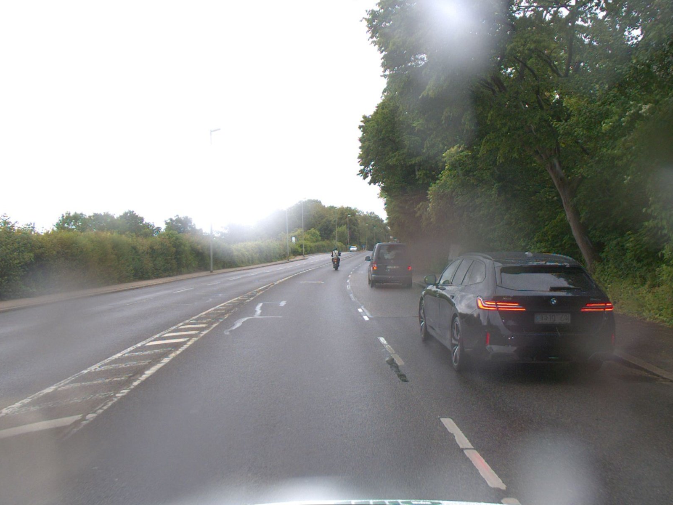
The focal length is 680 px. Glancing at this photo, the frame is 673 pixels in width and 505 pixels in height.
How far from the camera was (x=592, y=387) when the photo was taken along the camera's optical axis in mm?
7353

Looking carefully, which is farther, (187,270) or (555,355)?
(187,270)

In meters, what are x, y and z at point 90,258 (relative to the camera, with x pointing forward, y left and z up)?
(31.38, 11.26, -0.24)

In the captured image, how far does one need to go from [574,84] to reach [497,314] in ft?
30.6

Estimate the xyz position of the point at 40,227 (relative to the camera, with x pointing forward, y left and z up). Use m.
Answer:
(28.07, 12.09, 0.98)

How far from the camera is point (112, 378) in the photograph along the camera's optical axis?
26.4 feet

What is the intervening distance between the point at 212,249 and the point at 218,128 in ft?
28.4

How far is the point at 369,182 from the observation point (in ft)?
173

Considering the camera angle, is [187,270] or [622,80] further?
[187,270]

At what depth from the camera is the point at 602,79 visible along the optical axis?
12.6 metres

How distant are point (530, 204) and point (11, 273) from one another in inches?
745

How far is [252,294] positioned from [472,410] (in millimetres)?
15448

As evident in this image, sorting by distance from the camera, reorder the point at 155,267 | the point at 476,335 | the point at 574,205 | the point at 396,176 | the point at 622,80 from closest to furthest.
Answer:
the point at 476,335 → the point at 622,80 → the point at 574,205 → the point at 155,267 → the point at 396,176

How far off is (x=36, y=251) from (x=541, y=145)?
18.8 m

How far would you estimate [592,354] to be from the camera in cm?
740

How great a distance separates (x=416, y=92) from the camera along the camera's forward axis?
19572 millimetres

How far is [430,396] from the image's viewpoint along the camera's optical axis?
728cm

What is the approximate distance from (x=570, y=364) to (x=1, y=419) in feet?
18.9

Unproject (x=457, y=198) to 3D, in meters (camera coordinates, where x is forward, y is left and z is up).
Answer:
(28.95, -5.15, 2.19)

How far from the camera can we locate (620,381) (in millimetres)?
7529

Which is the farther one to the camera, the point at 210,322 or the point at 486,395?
the point at 210,322

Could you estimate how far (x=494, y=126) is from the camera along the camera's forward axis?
2031 cm

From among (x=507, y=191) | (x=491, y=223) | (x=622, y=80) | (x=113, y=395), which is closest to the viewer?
(x=113, y=395)
